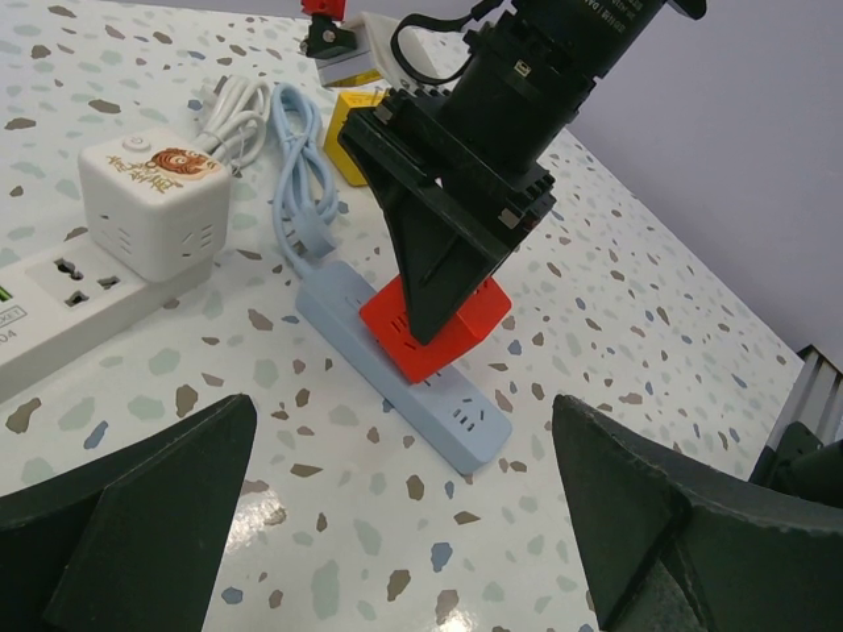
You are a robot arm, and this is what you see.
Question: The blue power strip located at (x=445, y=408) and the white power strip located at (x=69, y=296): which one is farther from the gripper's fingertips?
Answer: the white power strip

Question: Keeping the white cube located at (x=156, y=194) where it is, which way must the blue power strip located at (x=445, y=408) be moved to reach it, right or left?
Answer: left

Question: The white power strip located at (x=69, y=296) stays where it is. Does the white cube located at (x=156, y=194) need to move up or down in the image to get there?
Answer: down

